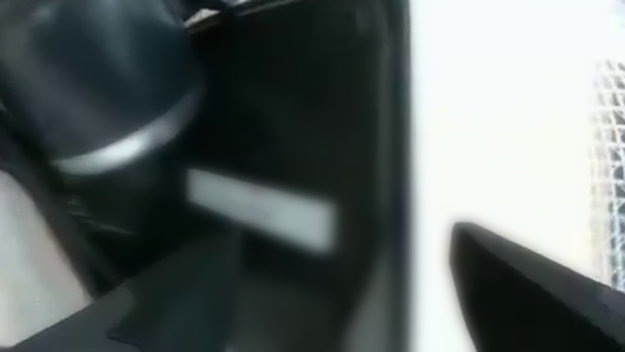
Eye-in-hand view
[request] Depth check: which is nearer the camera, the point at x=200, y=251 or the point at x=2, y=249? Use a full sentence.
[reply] Measured from the camera, the closer of the point at x=200, y=251 and the point at x=2, y=249 is the point at x=200, y=251.
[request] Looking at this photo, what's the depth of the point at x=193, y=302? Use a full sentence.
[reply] The distance between the lens and the point at x=193, y=302 is 75 mm.
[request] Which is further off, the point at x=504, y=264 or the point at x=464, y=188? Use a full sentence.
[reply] Between the point at x=504, y=264 and the point at x=464, y=188, the greater distance from the camera belongs to the point at x=464, y=188.
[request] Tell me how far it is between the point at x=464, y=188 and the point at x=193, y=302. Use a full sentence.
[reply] The distance from the point at x=464, y=188 to the point at x=193, y=302 is 226 mm.
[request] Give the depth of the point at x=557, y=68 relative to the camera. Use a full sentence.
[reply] Looking through the camera, the point at x=557, y=68 is about 289 mm away.
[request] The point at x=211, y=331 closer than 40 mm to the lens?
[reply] no
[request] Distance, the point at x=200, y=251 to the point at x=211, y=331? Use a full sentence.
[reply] As the crow flies, the point at x=200, y=251 to the point at x=211, y=331 is 14 mm.
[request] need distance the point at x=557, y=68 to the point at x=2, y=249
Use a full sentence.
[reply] distance from the point at x=557, y=68 to the point at x=2, y=249 is roughly 295 mm
